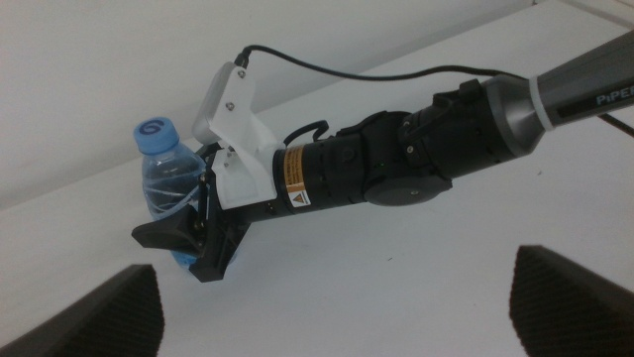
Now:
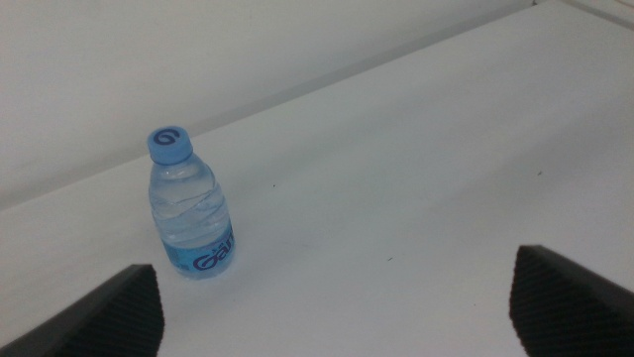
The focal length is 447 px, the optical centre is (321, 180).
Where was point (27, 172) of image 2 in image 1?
[28, 170]
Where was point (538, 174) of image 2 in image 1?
[538, 174]
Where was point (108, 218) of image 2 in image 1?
[109, 217]
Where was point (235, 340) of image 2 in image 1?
[235, 339]
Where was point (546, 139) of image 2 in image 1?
[546, 139]
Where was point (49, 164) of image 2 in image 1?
[49, 162]
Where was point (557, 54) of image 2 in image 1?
[558, 54]
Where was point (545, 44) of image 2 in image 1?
[546, 44]
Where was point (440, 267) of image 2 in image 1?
[440, 267]
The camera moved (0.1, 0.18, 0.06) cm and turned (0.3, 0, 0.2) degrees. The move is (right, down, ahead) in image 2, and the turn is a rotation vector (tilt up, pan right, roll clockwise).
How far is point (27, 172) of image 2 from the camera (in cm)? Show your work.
In image 1: (28, 170)
Lens distortion: small
Without the rotation = (28, 170) rotated by (-0.3, 0, -0.2) degrees = (28, 173)
Disparity in x = 28 − 27 = 1 px, too small to triangulate
Depth ≈ 56.5 cm
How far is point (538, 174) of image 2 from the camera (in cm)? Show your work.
In image 1: (538, 174)
Lens distortion: small
Without the rotation = (538, 174) rotated by (-0.3, 0, -0.2) degrees = (538, 176)
Disparity in y = 176 − 174 = 2 px, too small to triangulate
Depth ≈ 55.3 cm
